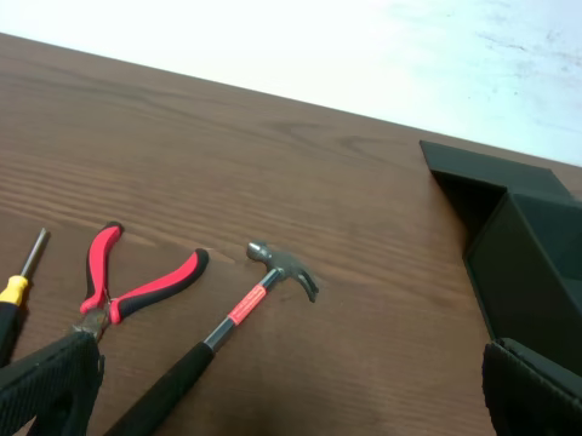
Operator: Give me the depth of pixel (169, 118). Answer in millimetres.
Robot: I'd estimate 464 millimetres.
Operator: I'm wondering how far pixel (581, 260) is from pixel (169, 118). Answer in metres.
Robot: Somewhere around 0.452 metres.
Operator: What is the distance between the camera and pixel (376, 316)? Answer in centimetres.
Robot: Approximately 29.4 centimetres.
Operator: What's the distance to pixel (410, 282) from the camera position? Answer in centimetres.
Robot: It's about 32.9 centimetres away.
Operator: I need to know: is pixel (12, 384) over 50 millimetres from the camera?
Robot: Yes
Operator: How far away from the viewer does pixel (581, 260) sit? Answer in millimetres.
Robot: 356 millimetres.
